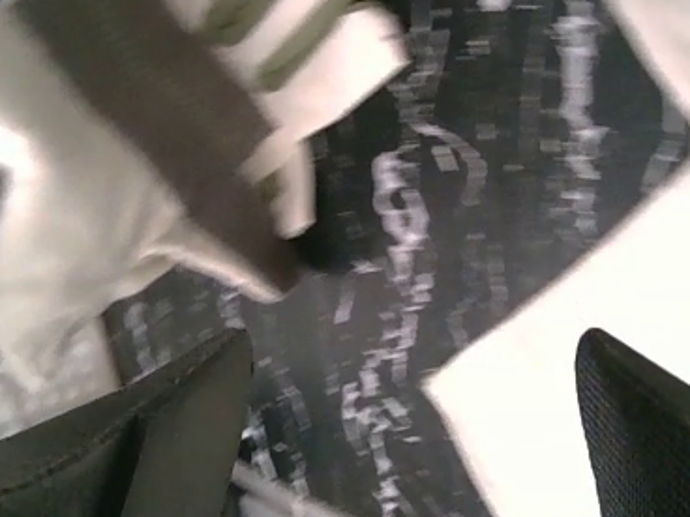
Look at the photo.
I'm checking: the spot at pixel (486, 304) further than 15 centimeters from the camera? Answer: yes
Say the depth of the spot at pixel (218, 259). Reply in plain English. Answer: About 33.4 centimeters.
Is the spot at pixel (349, 454) or the spot at pixel (514, 72) the nearer one? Reply in plain English. Answer: The spot at pixel (514, 72) sits closer.
Give me the depth of the spot at pixel (179, 32). Reply in plain English. Answer: It's roughly 32.1 centimeters from the lens.
I want to know how far the spot at pixel (149, 235) is from the camera. Reply in plain English. Answer: 29.9 centimeters, roughly.
Need depth of the spot at pixel (439, 34) from the camera. Reply in plain English. Answer: Close to 28.6 centimeters.
